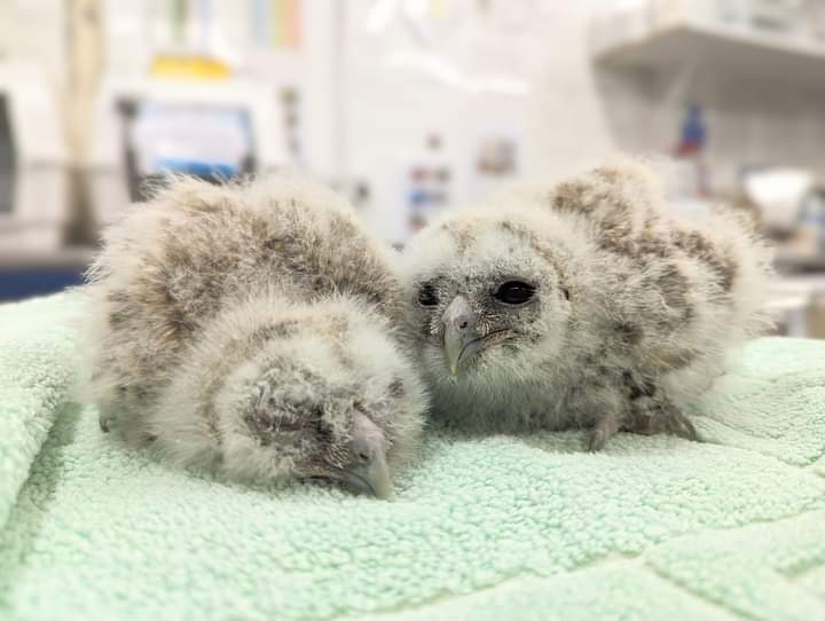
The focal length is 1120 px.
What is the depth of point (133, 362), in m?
0.362
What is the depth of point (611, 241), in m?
0.428
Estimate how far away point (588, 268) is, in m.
0.423
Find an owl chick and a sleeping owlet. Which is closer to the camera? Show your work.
Owl chick: pixel (581, 308), depth ≈ 42.1 cm
Sleeping owlet: pixel (253, 335), depth ≈ 35.2 cm
Compare the depths: 35.2 < 42.1
Closer: sleeping owlet
